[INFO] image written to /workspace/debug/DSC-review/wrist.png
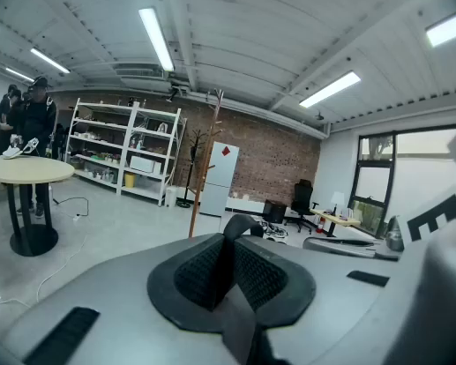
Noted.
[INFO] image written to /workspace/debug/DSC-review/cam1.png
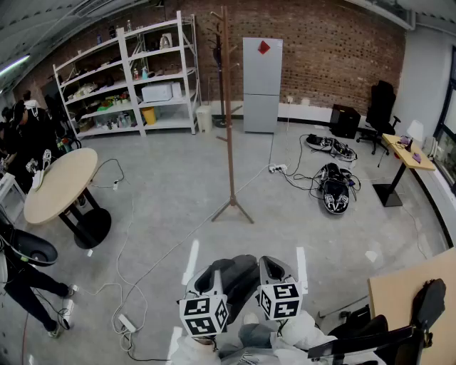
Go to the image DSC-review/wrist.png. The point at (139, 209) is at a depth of 6.8 feet.
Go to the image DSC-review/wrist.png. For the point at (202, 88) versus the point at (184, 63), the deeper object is the point at (202, 88).
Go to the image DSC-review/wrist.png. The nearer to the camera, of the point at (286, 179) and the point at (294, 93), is the point at (294, 93).
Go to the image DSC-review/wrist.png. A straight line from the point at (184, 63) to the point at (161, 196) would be 8.6 feet long.
